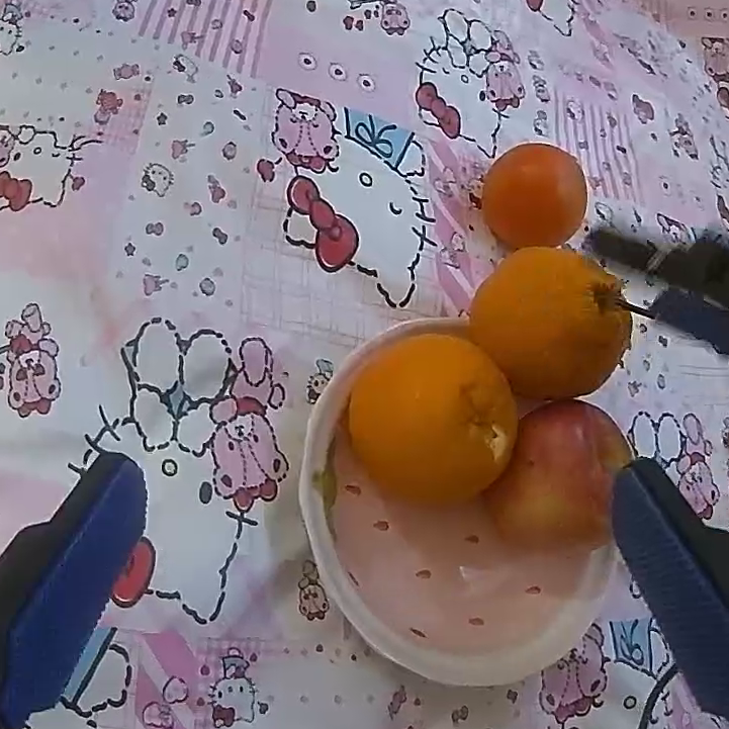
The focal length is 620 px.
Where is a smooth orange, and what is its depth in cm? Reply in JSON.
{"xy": [434, 419], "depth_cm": 26.8}
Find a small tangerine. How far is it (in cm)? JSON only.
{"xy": [535, 196], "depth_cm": 38.8}
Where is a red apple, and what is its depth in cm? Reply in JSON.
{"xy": [560, 474], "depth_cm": 28.2}
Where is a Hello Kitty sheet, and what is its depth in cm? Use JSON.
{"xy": [191, 70], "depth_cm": 35.0}
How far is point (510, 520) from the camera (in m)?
0.300
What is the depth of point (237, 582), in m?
0.249
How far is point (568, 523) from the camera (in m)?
0.278
